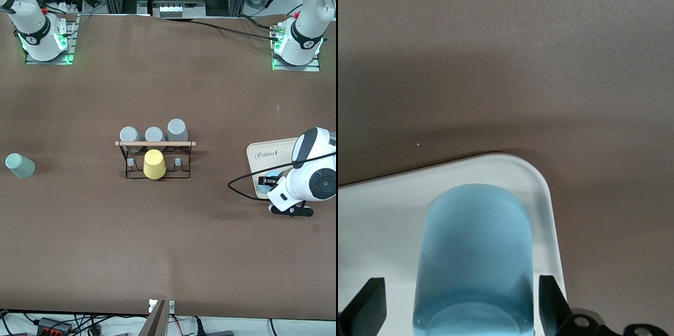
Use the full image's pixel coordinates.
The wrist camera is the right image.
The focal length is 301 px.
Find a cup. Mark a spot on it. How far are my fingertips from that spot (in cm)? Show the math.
Where the fingertips would meet: at (463, 285), depth: about 16.4 cm
Cup: at (473, 263), depth: about 13.8 cm
Ahead = object depth - fingertip depth = 13.8 - 16.4 = -2.6 cm
Right of the fingertips: about 0.7 cm
Down from the fingertips: about -2.1 cm
Total distance = sqrt(ahead^2 + right^2 + down^2) = sqrt((-2.6)^2 + 0.7^2 + (-2.1)^2) = 3.4 cm
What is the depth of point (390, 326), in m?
0.248
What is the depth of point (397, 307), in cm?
24.0
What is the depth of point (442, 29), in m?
0.164
